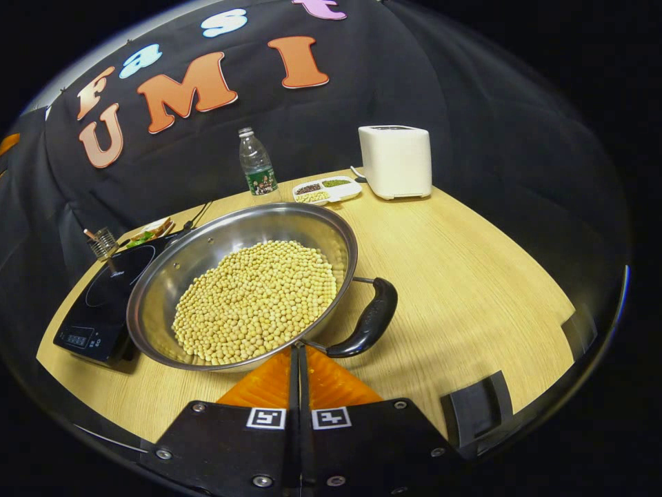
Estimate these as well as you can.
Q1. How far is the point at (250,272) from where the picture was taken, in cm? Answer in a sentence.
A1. Looking through the camera, the point at (250,272) is about 27.9cm away.

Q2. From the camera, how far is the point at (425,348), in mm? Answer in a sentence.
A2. The depth of the point at (425,348) is 171mm.

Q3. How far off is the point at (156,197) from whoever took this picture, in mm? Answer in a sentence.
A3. Along the camera's viewing axis, the point at (156,197) is 662mm out.

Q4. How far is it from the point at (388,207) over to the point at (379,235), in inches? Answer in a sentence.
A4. The estimated distance from the point at (379,235) to the point at (388,207) is 4.4in.

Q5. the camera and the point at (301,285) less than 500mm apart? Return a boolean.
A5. true

